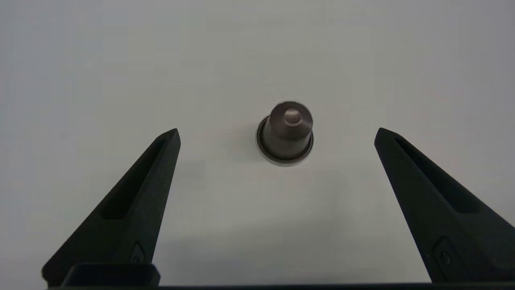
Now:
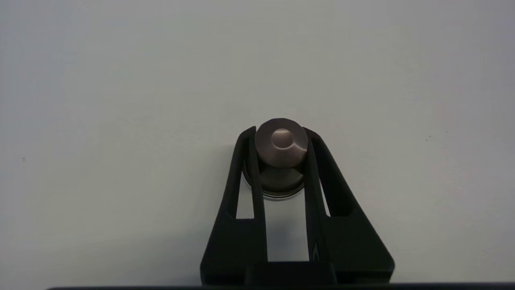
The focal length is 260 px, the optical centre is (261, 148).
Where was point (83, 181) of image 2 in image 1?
[110, 154]
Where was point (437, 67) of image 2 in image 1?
[406, 59]
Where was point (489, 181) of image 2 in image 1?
[443, 153]
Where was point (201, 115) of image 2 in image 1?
[205, 100]
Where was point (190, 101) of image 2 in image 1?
[195, 88]
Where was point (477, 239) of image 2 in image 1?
hidden
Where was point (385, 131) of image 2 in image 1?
[358, 113]
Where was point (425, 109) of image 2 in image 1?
[393, 95]
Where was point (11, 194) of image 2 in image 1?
[53, 164]
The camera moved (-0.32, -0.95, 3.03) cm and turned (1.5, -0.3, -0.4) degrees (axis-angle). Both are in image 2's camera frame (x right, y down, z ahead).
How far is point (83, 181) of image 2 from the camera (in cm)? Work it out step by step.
In image 1: (110, 154)
Lens distortion: small
With the camera's turn undone = (110, 154) rotated by (-1.5, 0.3, 0.4) degrees = (112, 160)
Disparity in x = 112 - 83 = 29 px
Pixels from centre = 112 - 261 = -149 px
Depth = (focal length × move right - pixels from centre × move ahead) / disparity = (260 × (-0.32) - (-149) × 3.03) / 29 = (-83.2 - (-451.47)) / 29 = 368.27 / 29 = 12.7 cm
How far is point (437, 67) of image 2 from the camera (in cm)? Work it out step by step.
In image 1: (406, 59)
Lens distortion: small
With the camera's turn undone = (406, 59) rotated by (-1.5, 0.3, 0.4) degrees = (407, 67)
Disparity in x = 407 - 437 = -30 px
Pixels from centre = 407 - 261 = 146 px
Depth = (focal length × move right - pixels from centre × move ahead) / disparity = (260 × (-0.32) - 146 × 3.03) / (-30) = (-83.2 - 442.38) / (-30) = -525.58 / (-30) = 17.5 cm
